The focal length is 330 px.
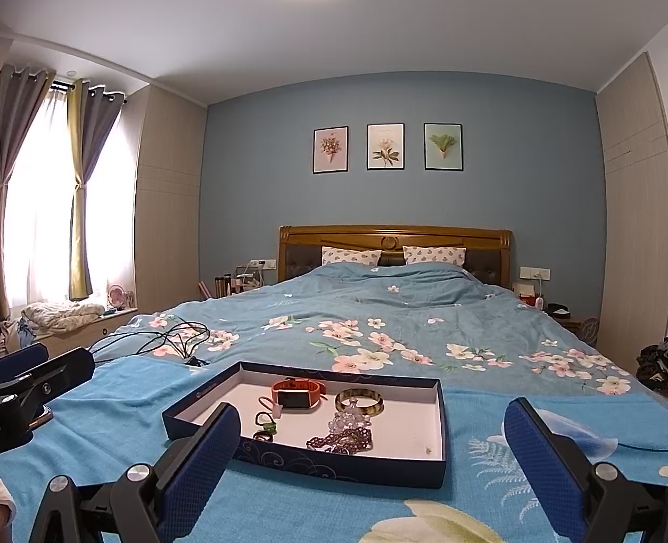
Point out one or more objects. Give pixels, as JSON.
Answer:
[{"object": "purple bead chain", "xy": [340, 442]}]

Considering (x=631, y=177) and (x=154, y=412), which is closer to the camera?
(x=154, y=412)

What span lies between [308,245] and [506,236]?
1.51 meters

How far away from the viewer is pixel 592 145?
74.80 inches

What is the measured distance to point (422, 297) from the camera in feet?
5.64

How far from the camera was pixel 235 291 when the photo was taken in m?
2.65

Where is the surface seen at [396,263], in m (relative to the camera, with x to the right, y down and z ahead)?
(0.443, -0.061, 2.296)

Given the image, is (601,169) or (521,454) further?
(601,169)

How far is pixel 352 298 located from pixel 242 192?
187.0 cm

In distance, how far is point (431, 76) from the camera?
7.469 feet

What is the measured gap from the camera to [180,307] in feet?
4.47

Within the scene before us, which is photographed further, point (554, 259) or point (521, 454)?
point (554, 259)

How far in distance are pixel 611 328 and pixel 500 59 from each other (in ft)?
7.29

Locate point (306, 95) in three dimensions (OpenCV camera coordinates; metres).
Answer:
(-0.275, -1.570, 2.601)

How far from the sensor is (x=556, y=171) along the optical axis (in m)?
2.03

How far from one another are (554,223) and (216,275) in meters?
2.96

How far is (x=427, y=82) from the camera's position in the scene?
229.1cm

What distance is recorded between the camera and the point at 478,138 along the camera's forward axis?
2.21 metres
